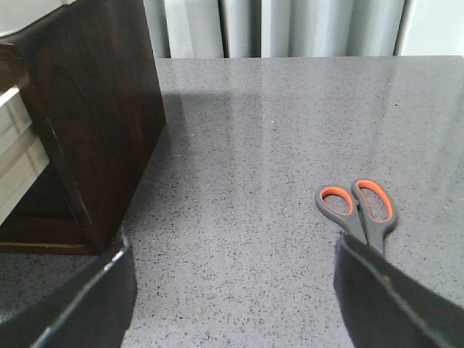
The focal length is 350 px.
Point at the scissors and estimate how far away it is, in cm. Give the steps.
Location: (363, 226)
Opposite edges: (327, 186), (394, 228)
Apparent size = √((394 - 327)² + (228 - 186)²) = 79 px
Physical size ≈ 7.8 cm
Distance from the camera = focal length · physical size / apparent size = 350 · 7.8 / 79 = 34.6 cm
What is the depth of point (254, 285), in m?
0.31
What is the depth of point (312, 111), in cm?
53.6
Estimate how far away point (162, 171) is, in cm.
43.7
